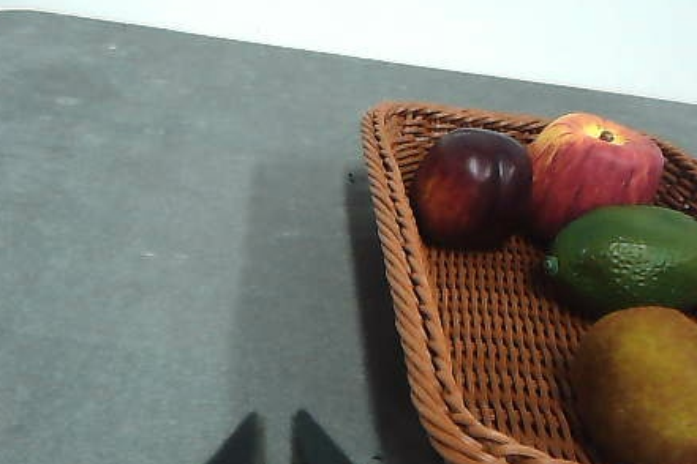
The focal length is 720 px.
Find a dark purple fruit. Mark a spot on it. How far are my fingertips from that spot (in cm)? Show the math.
Where the fingertips would meet: pixel (285, 433), depth ≈ 12.3 cm
Dark purple fruit: pixel (473, 187), depth ≈ 36.6 cm
Ahead = object depth − fingertip depth = 36.6 − 12.3 = 24.3 cm
Right of the fingertips ≈ 9.8 cm
Down from the fingertips ≈ -6.8 cm
Total distance = √(ahead² + right² + down²) = √(24.3² + 9.8² + (-6.8)²) = 27.1 cm
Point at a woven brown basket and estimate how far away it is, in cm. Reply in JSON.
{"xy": [441, 404], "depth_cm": 21.3}
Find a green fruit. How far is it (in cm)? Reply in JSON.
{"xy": [634, 256], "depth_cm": 32.8}
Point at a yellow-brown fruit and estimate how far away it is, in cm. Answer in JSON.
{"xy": [666, 390], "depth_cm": 25.1}
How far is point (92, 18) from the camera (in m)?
0.689
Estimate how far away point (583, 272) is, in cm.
33.7
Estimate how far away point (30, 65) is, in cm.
57.1
